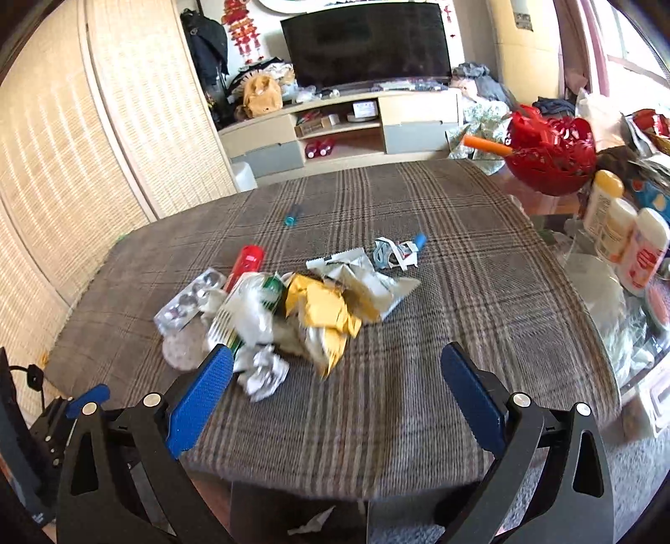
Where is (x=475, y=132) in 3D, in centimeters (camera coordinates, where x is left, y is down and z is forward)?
(-79.7, -81.2, 113.7)

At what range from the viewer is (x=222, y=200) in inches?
21.60

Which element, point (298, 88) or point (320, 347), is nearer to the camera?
point (320, 347)

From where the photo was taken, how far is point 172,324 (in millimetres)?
237

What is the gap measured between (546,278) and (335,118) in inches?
59.94

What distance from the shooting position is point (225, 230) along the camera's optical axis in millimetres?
432

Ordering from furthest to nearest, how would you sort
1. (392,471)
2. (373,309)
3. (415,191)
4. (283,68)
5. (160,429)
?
(283,68) > (415,191) > (373,309) > (392,471) > (160,429)

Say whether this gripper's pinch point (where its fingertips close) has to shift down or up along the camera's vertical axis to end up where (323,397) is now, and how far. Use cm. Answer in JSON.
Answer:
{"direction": "down", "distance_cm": 6.2}

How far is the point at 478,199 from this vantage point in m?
0.343

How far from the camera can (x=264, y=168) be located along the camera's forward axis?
1.485 metres

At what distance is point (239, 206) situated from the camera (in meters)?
0.494

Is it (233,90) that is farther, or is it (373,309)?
(233,90)

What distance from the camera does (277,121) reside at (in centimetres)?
128.2

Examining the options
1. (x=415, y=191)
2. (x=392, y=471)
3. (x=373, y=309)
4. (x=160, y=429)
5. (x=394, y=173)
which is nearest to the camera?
(x=160, y=429)

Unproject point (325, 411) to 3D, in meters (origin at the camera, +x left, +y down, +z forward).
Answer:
(0.007, 0.107, 0.184)

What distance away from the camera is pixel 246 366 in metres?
0.197

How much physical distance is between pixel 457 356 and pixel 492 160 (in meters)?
1.402

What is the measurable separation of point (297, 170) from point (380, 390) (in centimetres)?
152.7

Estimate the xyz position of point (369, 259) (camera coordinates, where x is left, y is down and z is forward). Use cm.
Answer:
(-4.1, -1.9, 29.7)

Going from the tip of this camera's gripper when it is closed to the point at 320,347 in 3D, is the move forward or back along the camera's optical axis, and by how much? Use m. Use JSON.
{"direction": "forward", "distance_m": 0.051}

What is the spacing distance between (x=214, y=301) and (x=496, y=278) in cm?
30.0

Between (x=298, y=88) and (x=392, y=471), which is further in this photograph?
(x=298, y=88)

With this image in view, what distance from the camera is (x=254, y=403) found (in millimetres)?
198

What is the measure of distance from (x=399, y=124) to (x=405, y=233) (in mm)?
1237

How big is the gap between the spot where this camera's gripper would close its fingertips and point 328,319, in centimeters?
5.4

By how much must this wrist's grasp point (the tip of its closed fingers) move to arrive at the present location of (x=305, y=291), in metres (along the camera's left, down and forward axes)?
(0.023, -0.024, 0.063)

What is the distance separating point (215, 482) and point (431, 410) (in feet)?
0.628
